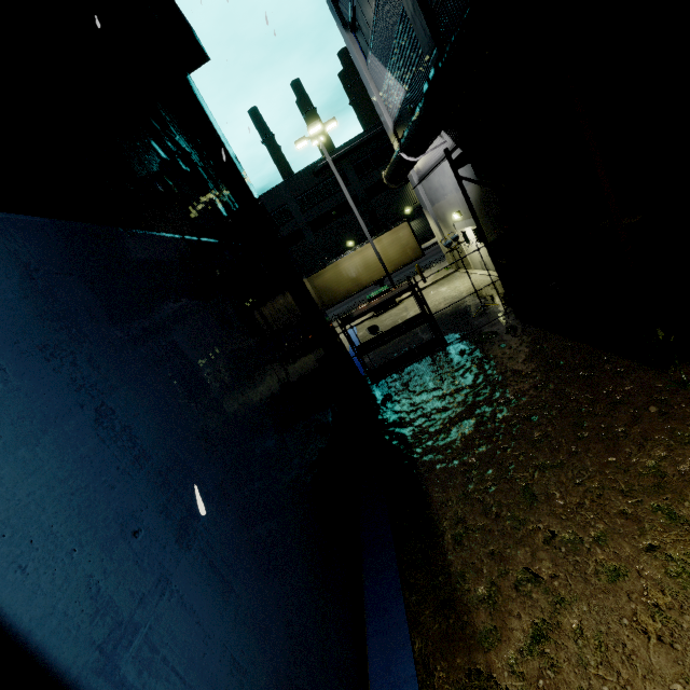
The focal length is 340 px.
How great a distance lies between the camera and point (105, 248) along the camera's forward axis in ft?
9.83

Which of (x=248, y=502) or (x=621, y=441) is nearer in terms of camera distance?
(x=248, y=502)

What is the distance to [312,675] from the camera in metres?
2.73

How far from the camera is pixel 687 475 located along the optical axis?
3688 mm

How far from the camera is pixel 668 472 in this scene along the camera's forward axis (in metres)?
3.81

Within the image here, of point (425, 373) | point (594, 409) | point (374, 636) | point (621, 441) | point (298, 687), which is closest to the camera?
point (298, 687)

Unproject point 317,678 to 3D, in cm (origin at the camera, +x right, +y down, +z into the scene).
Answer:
(-22, 267, 277)

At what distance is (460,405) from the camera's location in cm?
709

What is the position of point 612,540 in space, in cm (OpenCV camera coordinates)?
(272, 199, 350)

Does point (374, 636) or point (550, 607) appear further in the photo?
point (374, 636)

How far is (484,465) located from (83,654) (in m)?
5.06

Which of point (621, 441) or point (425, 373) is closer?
point (621, 441)

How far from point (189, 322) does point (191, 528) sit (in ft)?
6.88

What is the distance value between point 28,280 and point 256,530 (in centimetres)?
248

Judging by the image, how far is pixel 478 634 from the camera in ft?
11.1

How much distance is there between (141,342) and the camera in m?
2.83

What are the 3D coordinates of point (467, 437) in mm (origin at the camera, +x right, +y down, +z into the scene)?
(2164, 1630, 6102)

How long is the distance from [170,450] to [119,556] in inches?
31.5

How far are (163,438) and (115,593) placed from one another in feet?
3.27

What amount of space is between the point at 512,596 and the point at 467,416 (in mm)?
3409

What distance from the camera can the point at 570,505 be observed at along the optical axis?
405 centimetres

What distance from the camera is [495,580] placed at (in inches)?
147

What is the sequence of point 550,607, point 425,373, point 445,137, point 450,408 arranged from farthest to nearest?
point 445,137, point 425,373, point 450,408, point 550,607
